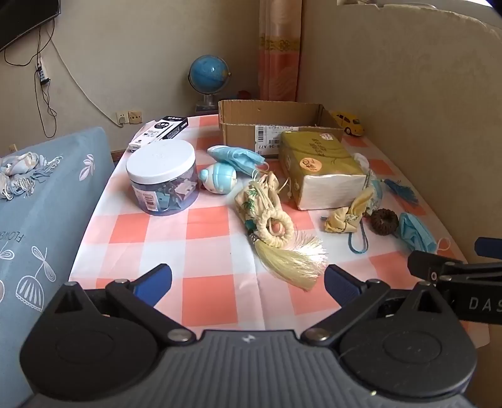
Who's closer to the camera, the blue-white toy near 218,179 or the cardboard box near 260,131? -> the blue-white toy
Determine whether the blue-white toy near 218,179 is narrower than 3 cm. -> no
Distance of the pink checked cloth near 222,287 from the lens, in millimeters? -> 235 mm
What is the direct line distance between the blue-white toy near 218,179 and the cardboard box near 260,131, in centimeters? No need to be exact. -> 12 cm
